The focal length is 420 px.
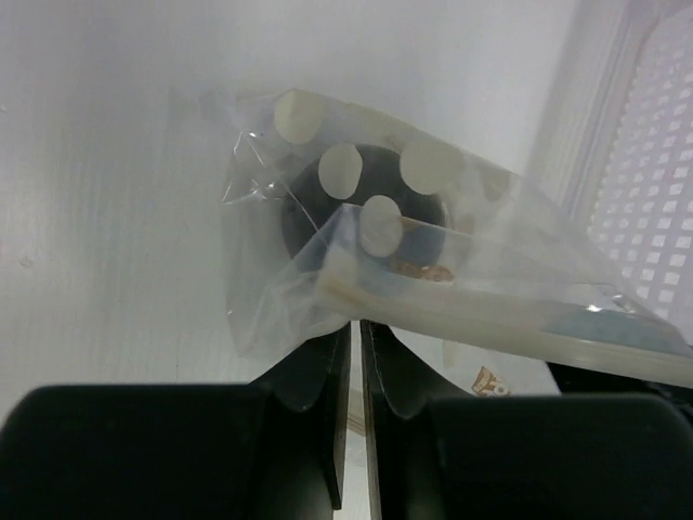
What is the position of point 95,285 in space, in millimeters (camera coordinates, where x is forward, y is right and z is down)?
(158, -97, 9)

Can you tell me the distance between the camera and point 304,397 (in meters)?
0.072

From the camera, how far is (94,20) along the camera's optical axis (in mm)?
144

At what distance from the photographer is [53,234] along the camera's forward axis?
0.488 feet

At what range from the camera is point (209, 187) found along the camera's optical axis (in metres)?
0.173

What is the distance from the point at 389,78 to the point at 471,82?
55 millimetres

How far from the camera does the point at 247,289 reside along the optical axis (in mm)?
188

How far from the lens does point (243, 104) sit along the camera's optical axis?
17.4 centimetres

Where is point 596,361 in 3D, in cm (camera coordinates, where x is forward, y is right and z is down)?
(8.3, 4.9, 2.0)

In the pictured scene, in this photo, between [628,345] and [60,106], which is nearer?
[628,345]

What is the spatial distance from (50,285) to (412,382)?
14.0 cm

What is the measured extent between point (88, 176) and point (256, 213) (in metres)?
0.064

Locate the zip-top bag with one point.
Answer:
[509,249]

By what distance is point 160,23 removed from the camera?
0.154m

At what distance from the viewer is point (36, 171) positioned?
0.143 metres

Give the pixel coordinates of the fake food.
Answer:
(309, 211)

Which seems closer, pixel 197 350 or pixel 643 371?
pixel 643 371

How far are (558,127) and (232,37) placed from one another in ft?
0.695
